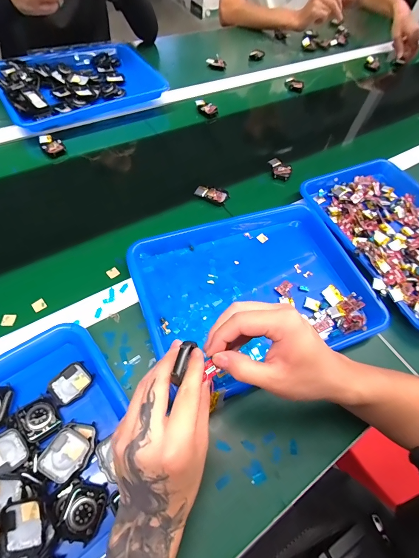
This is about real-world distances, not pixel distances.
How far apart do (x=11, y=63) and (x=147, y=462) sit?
2.664ft

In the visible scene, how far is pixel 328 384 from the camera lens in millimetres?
248

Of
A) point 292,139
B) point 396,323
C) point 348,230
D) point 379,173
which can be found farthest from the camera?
point 292,139

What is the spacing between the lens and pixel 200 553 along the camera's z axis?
291mm

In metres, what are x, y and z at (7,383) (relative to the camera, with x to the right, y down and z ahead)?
(-0.231, 0.120, 0.333)

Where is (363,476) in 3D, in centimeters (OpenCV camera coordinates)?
(32.6, 41.8, 61.6)

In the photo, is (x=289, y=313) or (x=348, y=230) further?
(x=348, y=230)

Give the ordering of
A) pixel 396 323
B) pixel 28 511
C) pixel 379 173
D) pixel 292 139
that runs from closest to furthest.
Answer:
pixel 28 511 < pixel 396 323 < pixel 379 173 < pixel 292 139

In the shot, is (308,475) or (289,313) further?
(308,475)

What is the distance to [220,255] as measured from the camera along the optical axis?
467mm

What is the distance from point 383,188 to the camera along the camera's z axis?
0.58 m

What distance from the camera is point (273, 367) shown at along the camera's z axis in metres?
0.24

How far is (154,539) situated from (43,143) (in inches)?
24.68

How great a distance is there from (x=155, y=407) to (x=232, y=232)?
33.0cm

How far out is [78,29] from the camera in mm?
774

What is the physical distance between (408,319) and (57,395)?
484 millimetres

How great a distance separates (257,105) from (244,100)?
0.188 feet

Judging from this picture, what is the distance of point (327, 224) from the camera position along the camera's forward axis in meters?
0.50

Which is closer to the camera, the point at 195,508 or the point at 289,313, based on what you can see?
the point at 289,313

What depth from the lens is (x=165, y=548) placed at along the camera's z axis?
0.714 ft

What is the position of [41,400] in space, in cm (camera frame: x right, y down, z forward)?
(-18.6, 13.5, 32.2)

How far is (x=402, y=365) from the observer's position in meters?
0.42

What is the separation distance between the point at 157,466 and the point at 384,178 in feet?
2.17
